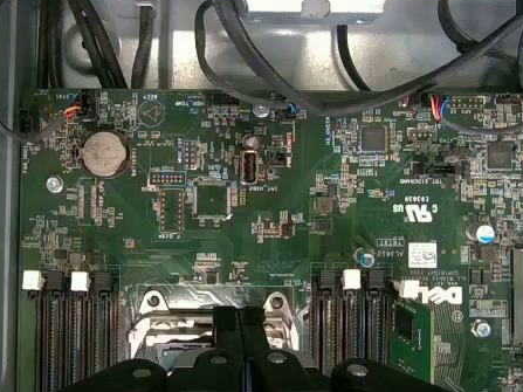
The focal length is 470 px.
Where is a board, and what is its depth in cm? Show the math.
Position in the image: (235, 205)
Edge pixels: (20, 246), (511, 253)
Size in pixels = √((511 − 20)² + (253 − 246)²) = 491 px
Actual size ≈ 22.4 cm
Distance from the camera = focal length × actual size ÷ size in pixels = 470 × 22.4 ÷ 491 = 21.4 cm
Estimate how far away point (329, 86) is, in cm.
22.6
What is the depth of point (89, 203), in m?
0.21
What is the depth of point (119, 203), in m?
0.21
